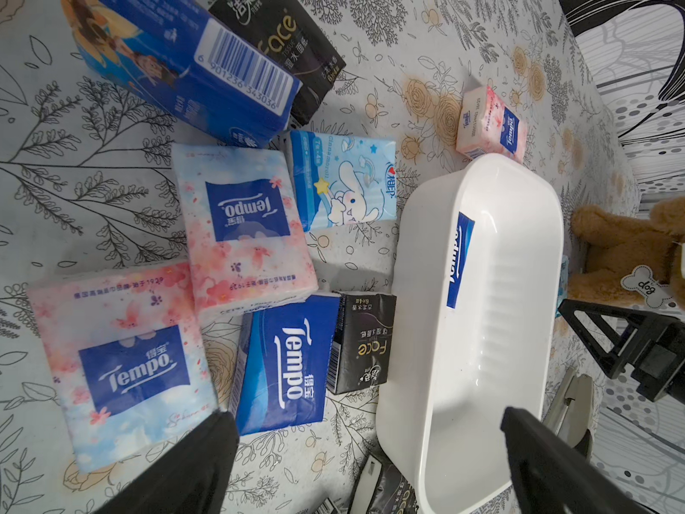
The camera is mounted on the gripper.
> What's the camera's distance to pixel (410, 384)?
18.9 centimeters.
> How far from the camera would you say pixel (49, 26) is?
Roughly 12.9 centimeters from the viewpoint.
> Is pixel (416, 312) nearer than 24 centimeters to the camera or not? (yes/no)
Yes.
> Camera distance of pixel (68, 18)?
10.2 centimeters from the camera.
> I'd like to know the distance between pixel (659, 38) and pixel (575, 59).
Close to 9.8 centimeters.
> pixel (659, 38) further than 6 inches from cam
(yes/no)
Yes.
